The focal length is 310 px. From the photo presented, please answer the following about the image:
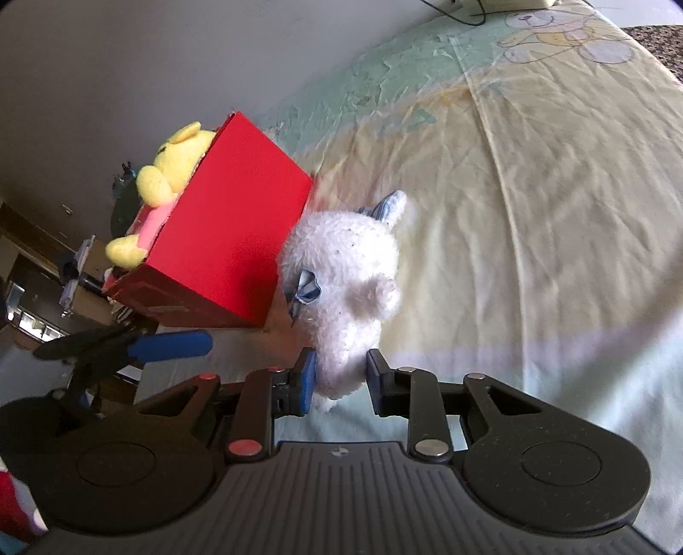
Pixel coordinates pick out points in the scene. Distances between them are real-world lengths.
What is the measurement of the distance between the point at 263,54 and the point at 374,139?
457mm

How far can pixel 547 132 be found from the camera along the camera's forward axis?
18.6cm

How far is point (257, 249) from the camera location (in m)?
0.30

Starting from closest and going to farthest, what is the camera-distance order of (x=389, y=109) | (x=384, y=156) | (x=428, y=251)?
(x=428, y=251), (x=384, y=156), (x=389, y=109)

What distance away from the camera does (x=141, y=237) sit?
227mm

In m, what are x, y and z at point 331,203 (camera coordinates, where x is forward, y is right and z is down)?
(0.319, -0.010, -0.076)

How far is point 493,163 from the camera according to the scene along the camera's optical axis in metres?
0.21

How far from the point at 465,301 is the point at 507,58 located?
0.947 ft

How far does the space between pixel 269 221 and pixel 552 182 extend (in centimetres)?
25.4

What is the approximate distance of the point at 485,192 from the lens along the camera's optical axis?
20.3cm

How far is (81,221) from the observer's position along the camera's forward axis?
1.42 metres

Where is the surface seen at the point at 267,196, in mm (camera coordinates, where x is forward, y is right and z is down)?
(314, -76, -84)

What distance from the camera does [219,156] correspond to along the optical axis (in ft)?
0.88

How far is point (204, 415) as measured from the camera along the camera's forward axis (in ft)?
0.23

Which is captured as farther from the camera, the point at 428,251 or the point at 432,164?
the point at 432,164

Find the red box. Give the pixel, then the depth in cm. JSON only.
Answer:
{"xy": [231, 239], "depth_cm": 27.5}

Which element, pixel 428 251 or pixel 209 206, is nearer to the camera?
pixel 428 251

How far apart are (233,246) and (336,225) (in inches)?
5.65

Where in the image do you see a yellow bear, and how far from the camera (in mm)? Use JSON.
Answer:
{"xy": [171, 167], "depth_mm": 248}

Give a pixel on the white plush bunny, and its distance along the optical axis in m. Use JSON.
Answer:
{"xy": [348, 278], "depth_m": 0.158}
